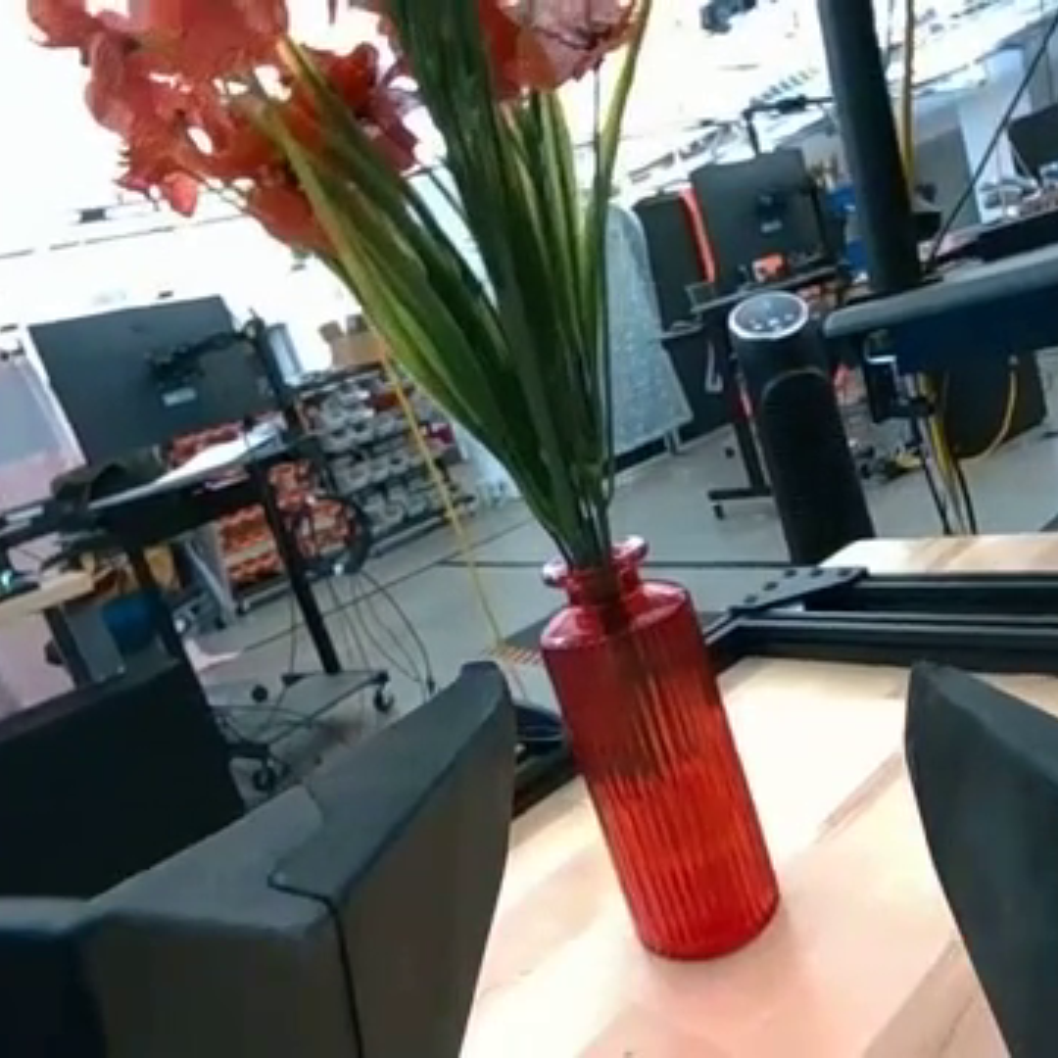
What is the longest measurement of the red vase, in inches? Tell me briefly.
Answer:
4.7 inches, roughly.
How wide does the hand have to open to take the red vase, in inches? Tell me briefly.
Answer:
2.0 inches wide.
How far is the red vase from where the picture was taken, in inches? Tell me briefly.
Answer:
11.6 inches, roughly.
